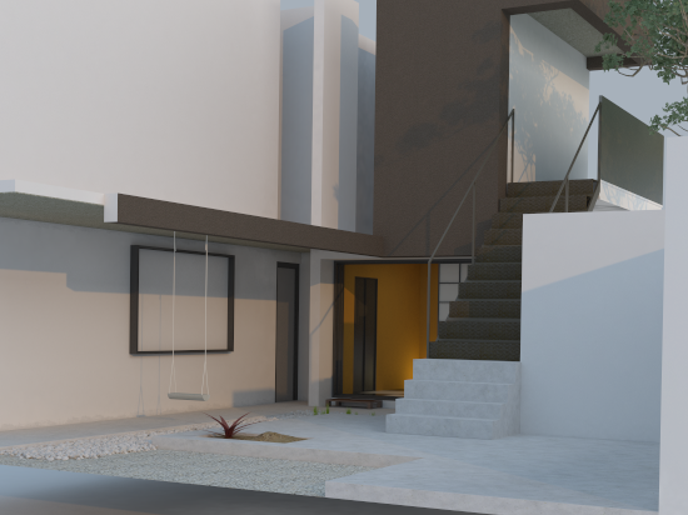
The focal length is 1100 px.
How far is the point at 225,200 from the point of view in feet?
48.6

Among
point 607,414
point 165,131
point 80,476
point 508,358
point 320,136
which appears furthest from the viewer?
point 320,136

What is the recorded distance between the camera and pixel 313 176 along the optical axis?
15439mm

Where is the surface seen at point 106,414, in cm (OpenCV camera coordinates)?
(-272, 181, 1271)

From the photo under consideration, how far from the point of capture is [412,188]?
1432 centimetres

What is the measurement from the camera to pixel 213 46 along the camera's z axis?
48.1 feet

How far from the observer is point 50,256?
12035 millimetres

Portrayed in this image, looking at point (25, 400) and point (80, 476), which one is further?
point (80, 476)

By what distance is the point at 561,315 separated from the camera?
36.1 feet

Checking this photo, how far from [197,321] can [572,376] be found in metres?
5.31

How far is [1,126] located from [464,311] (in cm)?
524

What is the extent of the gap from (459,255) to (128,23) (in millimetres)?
4856

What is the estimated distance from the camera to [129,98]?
13210 mm

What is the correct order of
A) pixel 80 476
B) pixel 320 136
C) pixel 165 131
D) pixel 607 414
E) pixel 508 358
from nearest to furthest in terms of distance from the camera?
pixel 607 414 < pixel 508 358 < pixel 80 476 < pixel 165 131 < pixel 320 136

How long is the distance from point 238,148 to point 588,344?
618 centimetres

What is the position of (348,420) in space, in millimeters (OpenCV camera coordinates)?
(49, 1841, 12372)

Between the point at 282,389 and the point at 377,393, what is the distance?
4.60 feet

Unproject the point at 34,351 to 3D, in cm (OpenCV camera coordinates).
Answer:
(-327, 100, 1179)

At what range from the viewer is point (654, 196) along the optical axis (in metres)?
15.9

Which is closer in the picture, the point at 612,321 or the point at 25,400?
the point at 612,321

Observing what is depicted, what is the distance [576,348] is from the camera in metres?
10.9

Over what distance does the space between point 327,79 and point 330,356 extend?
3851mm

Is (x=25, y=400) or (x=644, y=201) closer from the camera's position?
(x=25, y=400)
